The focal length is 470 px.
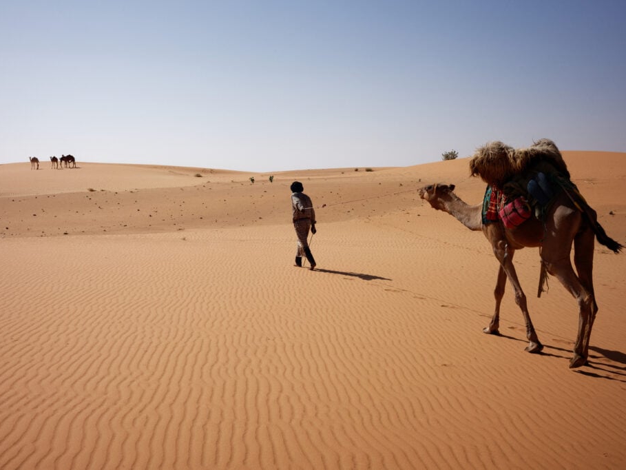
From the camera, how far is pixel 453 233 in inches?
857

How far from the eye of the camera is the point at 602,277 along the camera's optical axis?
1313 cm

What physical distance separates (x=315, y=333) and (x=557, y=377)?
3567mm

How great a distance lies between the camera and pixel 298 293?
10.5m

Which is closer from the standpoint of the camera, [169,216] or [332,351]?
[332,351]

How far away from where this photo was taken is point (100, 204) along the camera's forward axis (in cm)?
3105

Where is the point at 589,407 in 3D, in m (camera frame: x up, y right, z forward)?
(-1.96, 3.15, 5.37)

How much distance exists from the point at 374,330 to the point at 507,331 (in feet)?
7.48

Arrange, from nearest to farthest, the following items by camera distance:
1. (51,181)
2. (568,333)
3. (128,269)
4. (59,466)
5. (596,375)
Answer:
(59,466)
(596,375)
(568,333)
(128,269)
(51,181)

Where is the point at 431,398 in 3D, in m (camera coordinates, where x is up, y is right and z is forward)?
(-1.90, 1.37, 5.45)

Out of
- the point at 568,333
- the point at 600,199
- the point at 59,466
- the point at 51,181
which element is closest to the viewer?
the point at 59,466

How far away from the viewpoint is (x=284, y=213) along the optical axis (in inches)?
1098

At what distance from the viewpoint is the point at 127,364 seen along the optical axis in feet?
20.5

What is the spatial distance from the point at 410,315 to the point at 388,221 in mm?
16191

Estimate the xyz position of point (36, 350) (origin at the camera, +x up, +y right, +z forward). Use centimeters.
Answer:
(-167, -400, 670)

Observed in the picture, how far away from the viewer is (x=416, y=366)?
21.0ft

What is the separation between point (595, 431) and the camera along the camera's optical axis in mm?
4898

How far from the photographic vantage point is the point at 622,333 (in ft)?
27.3

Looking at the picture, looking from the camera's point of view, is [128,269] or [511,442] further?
[128,269]

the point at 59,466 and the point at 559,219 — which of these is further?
the point at 559,219

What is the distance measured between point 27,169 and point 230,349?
66865mm

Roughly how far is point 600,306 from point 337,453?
27.2 ft

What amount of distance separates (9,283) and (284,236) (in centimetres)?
1163
